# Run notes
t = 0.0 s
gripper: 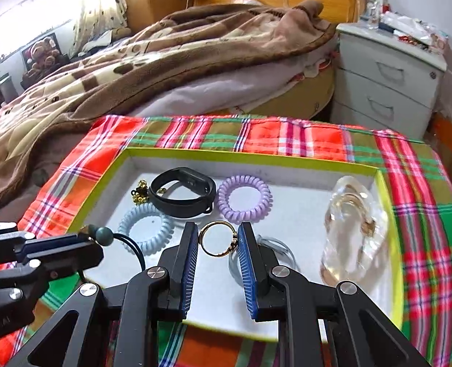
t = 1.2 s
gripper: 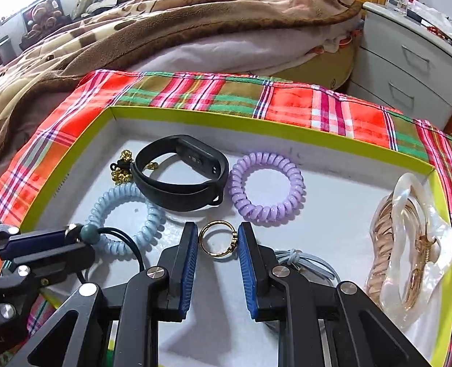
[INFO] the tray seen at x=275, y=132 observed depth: 146 millimeters
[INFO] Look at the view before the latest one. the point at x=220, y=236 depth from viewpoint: 189 millimeters
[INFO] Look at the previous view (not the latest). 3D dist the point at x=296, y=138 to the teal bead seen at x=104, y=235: 227 millimeters
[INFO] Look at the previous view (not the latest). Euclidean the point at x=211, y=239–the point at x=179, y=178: 75 millimeters
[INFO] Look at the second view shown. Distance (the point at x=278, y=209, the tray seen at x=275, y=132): 52 millimeters
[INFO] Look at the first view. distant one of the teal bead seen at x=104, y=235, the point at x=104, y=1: the point at x=104, y=1
